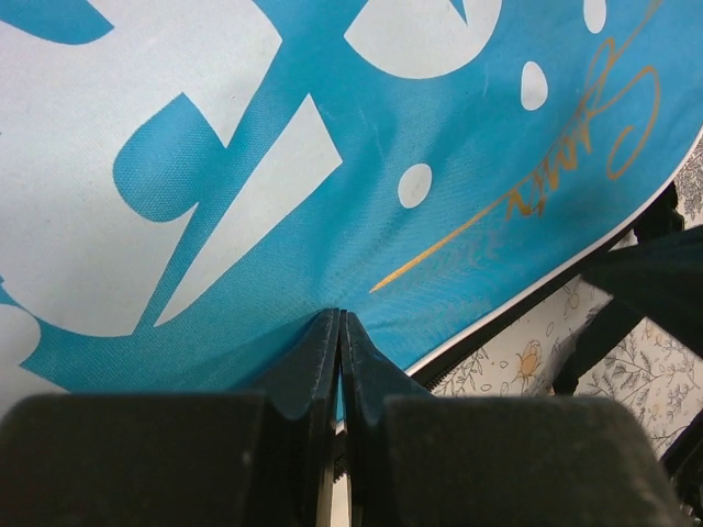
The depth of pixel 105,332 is 11 centimetres.
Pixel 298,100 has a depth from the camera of 12 centimetres.
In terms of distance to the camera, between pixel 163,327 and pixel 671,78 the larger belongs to pixel 671,78.
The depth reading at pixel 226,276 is 12 centimetres.
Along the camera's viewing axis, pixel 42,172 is 10 centimetres out.
